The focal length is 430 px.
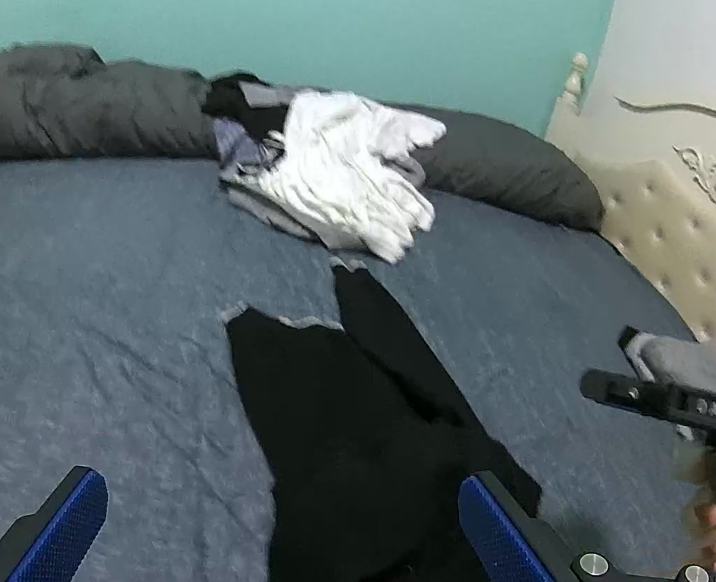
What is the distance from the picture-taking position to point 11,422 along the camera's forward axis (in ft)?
0.936

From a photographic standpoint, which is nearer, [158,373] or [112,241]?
[158,373]

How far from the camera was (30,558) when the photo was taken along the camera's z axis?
0.176 ft

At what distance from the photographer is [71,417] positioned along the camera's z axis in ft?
1.045

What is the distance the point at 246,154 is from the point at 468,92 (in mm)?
886

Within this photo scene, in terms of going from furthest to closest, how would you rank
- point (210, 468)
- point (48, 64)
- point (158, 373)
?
point (48, 64), point (158, 373), point (210, 468)

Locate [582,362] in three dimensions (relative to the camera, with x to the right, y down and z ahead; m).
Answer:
(0.401, 0.112, 0.677)

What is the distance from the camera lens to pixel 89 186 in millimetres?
675

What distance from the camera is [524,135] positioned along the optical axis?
1.240 metres

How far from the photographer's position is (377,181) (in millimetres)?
855

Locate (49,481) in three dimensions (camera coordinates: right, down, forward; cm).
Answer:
(-25.2, 15.4, 26.2)

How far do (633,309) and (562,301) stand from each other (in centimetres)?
26.2

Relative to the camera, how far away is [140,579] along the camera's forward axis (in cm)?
23.6

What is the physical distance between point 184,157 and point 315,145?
0.284 meters

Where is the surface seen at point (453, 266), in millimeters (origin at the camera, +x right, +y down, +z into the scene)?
(181, -48, 807)

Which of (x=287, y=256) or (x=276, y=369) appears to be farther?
(x=287, y=256)

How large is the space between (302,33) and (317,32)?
4.6 cm

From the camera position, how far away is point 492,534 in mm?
95

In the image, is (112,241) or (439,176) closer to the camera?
(112,241)

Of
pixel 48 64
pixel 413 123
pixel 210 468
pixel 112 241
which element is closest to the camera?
pixel 210 468

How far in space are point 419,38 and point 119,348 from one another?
1265mm

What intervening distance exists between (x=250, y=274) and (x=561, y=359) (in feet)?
1.699

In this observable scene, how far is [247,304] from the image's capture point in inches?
21.05
